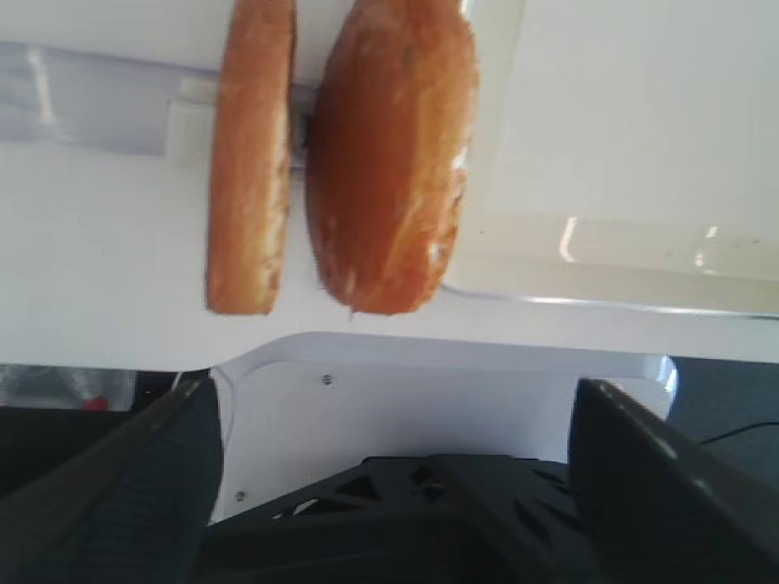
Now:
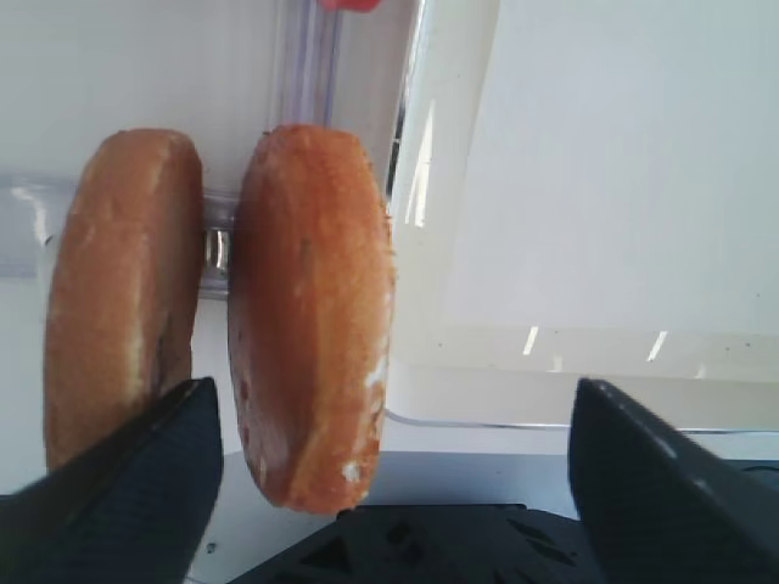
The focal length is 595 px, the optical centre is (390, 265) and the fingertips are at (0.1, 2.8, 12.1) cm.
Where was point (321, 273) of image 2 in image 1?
[422, 70]
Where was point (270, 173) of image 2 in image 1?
[367, 22]
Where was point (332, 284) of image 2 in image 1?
[431, 77]
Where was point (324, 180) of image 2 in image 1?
[423, 2]
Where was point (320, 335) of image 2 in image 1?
[420, 121]
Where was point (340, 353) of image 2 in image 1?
[434, 136]
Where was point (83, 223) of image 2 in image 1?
[244, 24]
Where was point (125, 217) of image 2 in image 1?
[274, 22]
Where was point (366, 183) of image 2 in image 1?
[455, 8]
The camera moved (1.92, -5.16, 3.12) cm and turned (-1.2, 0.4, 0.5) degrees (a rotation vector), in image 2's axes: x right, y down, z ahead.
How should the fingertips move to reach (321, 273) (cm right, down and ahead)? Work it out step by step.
Match in image 1: (422, 70)
Lens distortion: small
Without the rotation = (422, 70) rotated by (1.2, -0.4, -0.5) degrees = (416, 56)
Shift in y = 56 - 273 = -217 px
Pixels from centre = 56 - 265 = -209 px
Depth = (focal length · move down - pixels from centre · move ahead) / shift = (595 · (-5.16) - (-209) · 3.12) / (-217) = (-3070.2 - (-652.08)) / (-217) = -2418.12 / (-217) = 11.1 cm
Right of the camera = (x - centre x) · depth / focal length = (321 - 390) · 11.1 / 595 = -1.3 cm
Down from the camera = (y - centre y) · depth / focal length = (273 - 265) · 11.1 / 595 = 0.1 cm
Offset = (right, down, depth) - fingertips = (-1.3, 0.1, 11.1) - (0.1, 2.8, 12.1) = (-1.4, -2.7, -1.0) cm
Would the fingertips close on that exact spot? no
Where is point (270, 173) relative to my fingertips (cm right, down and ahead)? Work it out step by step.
Match in image 1: (367, 22)
Lens distortion: small
Without the rotation = (367, 22) rotated by (1.2, -0.4, -0.5) degrees = (360, 7)
Shift in y = 7 - 173 = -166 px
Pixels from centre = 7 - 265 = -258 px
Depth = (focal length · move down - pixels from centre · move ahead) / shift = (595 · (-5.16) - (-258) · 3.12) / (-166) = (-3070.2 - (-804.96)) / (-166) = -2265.24 / (-166) = 13.6 cm
Right of the camera = (x - centre x) · depth / focal length = (270 - 390) · 13.6 / 595 = -2.7 cm
Down from the camera = (y - centre y) · depth / focal length = (173 - 265) · 13.6 / 595 = -2.1 cm
Offset = (right, down, depth) - fingertips = (-2.7, -2.1, 13.6) - (0.1, 2.8, 12.1) = (-2.8, -4.9, 1.5) cm
Would the fingertips close on that exact spot? no
